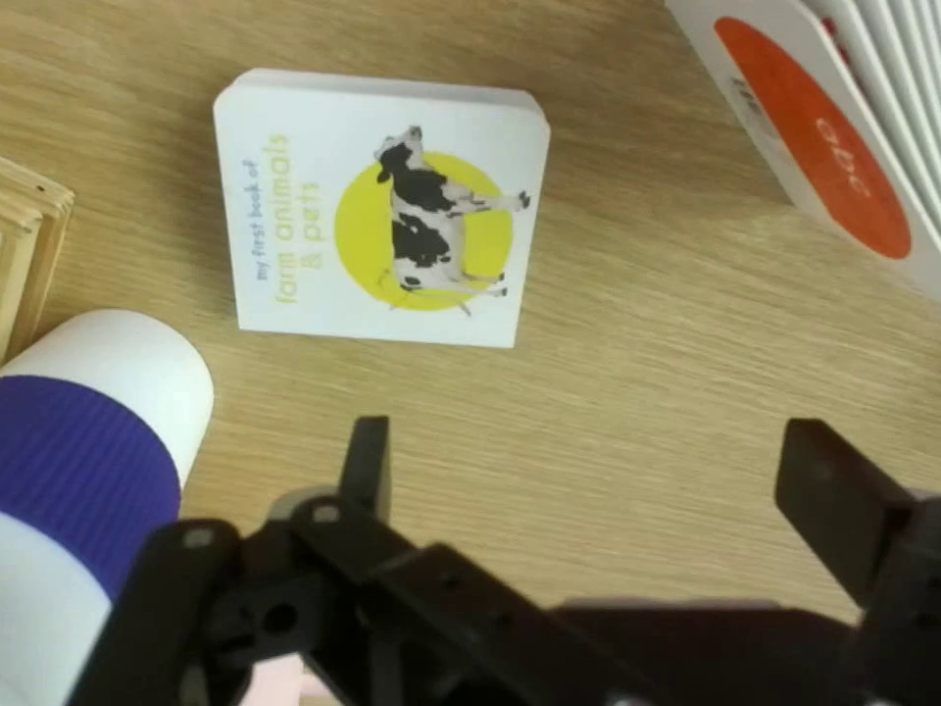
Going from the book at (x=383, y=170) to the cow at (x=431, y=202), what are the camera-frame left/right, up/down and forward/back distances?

1.5 centimetres right, 0.9 centimetres down, 0.6 centimetres forward

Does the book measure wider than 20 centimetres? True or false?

False

